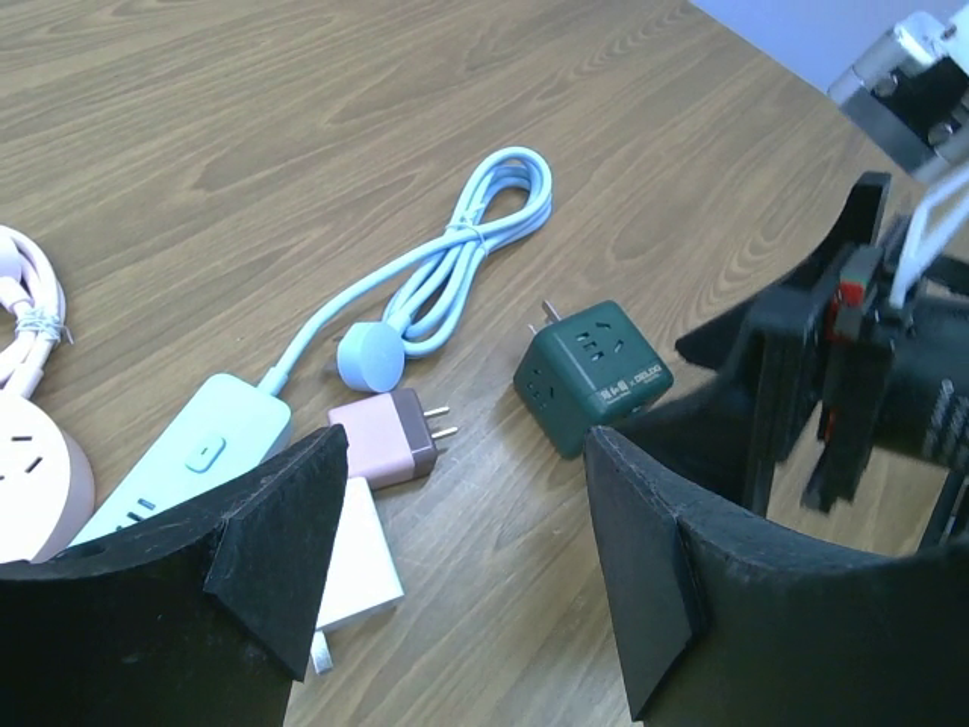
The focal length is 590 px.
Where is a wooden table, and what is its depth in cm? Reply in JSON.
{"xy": [305, 137], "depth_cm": 40.5}
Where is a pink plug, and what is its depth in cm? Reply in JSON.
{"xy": [386, 439], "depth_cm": 28.2}
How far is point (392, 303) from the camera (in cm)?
33.3
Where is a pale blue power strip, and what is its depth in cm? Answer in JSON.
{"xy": [190, 462], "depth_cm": 25.4}
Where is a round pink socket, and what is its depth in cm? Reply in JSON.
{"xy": [31, 471], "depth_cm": 23.9}
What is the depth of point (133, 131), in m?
0.374
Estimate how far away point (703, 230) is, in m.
0.448
